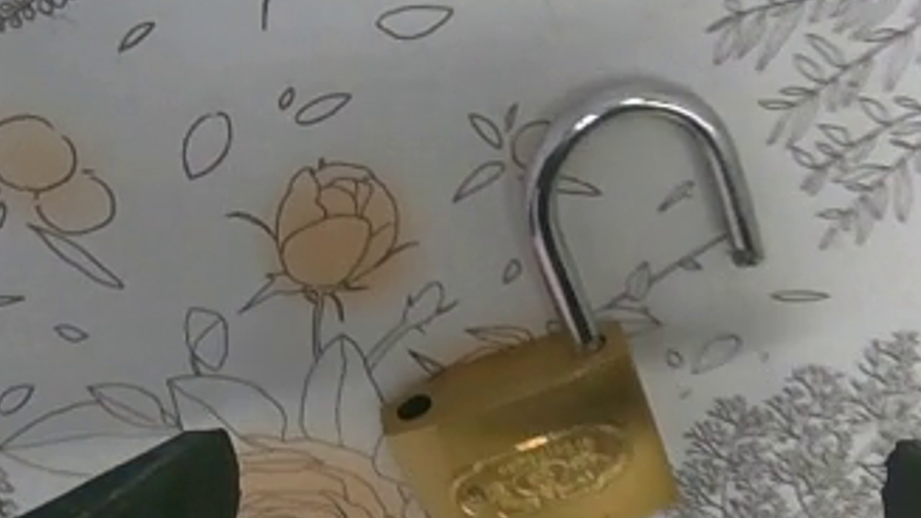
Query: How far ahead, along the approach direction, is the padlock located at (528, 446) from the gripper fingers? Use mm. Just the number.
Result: 5
